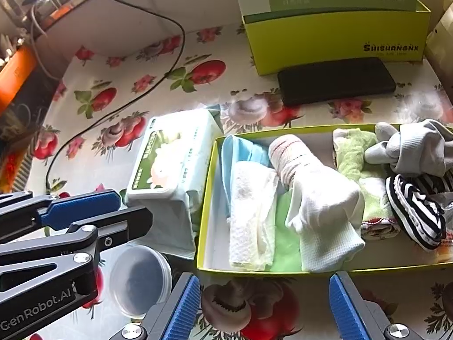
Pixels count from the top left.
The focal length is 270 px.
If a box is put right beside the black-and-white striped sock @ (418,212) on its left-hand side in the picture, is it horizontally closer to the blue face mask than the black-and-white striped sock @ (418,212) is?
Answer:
yes
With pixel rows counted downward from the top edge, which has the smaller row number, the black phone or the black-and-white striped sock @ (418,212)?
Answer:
the black phone
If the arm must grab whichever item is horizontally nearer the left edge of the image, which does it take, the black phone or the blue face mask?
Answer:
the blue face mask
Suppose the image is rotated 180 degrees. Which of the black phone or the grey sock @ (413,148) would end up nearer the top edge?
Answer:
the grey sock
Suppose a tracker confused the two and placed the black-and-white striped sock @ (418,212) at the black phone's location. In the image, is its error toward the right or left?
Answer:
left
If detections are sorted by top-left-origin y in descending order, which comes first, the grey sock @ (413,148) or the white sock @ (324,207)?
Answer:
the white sock
